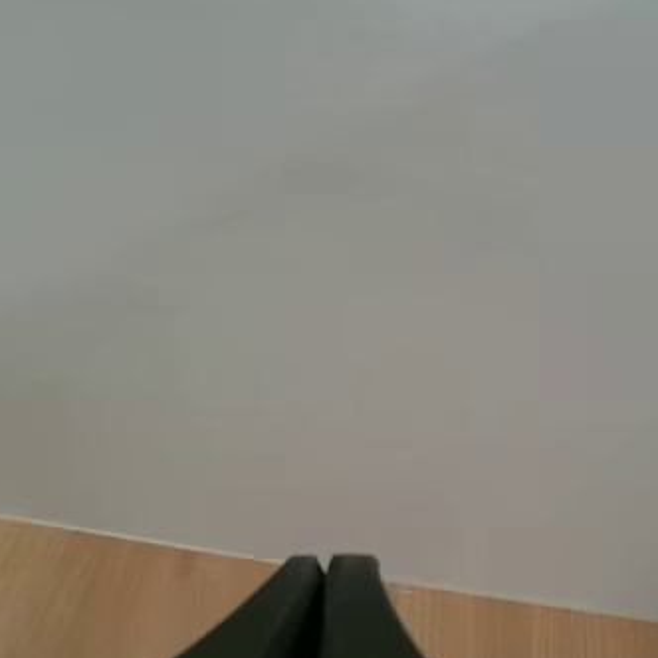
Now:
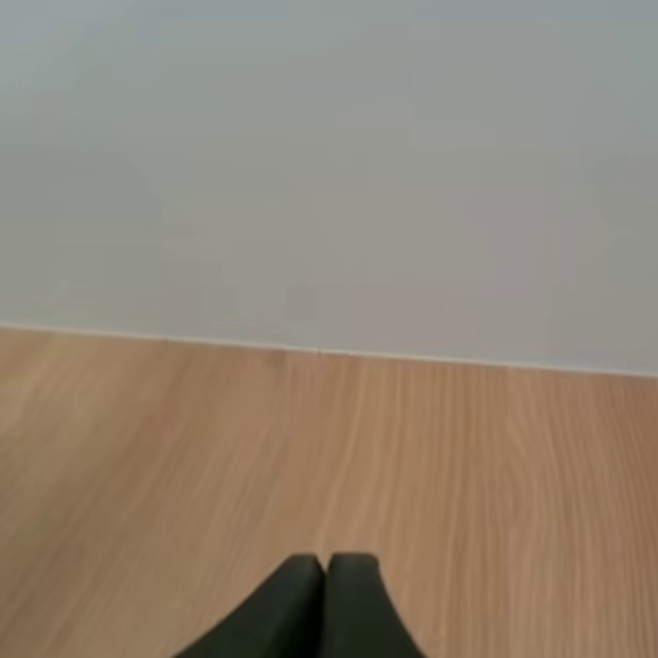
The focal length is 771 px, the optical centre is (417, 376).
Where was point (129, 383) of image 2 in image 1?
[43, 594]
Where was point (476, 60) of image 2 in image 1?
[386, 376]
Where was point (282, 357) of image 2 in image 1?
[192, 559]
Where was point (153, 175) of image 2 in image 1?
[71, 415]
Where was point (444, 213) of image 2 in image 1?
[349, 474]
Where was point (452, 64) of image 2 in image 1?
[363, 376]
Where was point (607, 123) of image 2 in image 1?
[503, 433]
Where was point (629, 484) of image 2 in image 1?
out of view
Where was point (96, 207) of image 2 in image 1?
[13, 430]
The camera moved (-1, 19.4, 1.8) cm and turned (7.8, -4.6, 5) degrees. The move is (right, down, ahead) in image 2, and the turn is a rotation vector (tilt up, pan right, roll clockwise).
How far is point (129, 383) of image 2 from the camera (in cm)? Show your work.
In image 1: (43, 594)
Lens distortion: small
With the camera's turn undone = (43, 594) rotated by (-7.8, 4.6, -5) degrees = (125, 733)
Parallax in y = 733 - 383 = 350 px
Pixels from centre = 733 - 376 = 357 px
Depth = (focal length · move down - pixels from centre · move ahead) / parallax = (771 · 19.4 - 357 · 1.8) / 350 = (14957.4 - 642.6) / 350 = 14314.8 / 350 = 40.9 cm
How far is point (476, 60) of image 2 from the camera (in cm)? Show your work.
In image 1: (386, 376)
Lens distortion: small
With the camera's turn undone = (386, 376) rotated by (-7.8, 4.6, -5) degrees = (453, 482)
Parallax in y = 482 - 60 = 422 px
Pixels from centre = 482 - 376 = 106 px
Depth = (focal length · move down - pixels from centre · move ahead) / parallax = (771 · 19.4 - 106 · 1.8) / 422 = (14957.4 - 190.8) / 422 = 14766.6 / 422 = 35.0 cm
